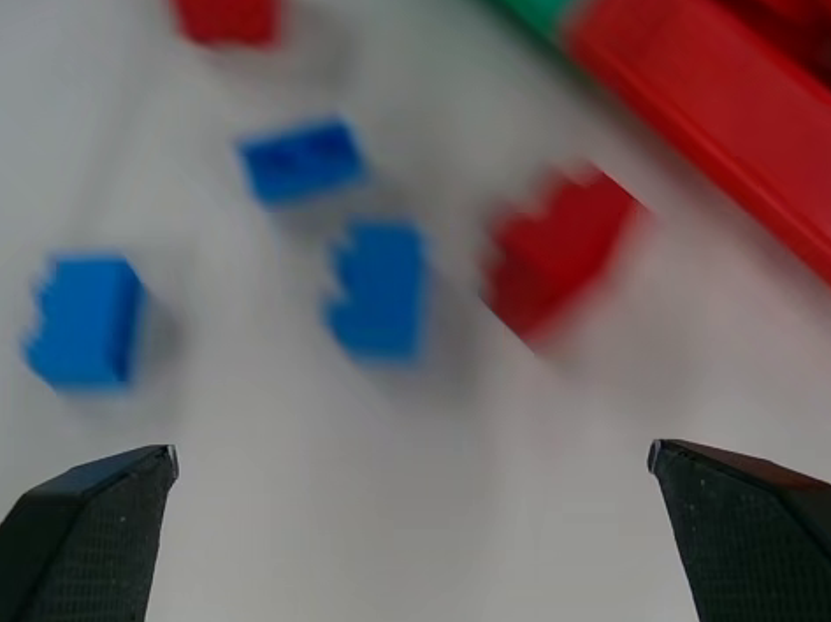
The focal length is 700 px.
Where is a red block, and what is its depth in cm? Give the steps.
Position in the image: (559, 250)
Edges: (491, 309), (616, 184)
Apparent span = √((616 − 491)² + (309 − 184)²) = 177 px
Physical span ≈ 4.4 cm
Distance = focal length × physical span ÷ apparent span = 700 × 4.4 ÷ 177 = 17.4 cm
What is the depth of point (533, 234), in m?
0.17
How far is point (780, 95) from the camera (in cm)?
16.5
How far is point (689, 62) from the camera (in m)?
0.17
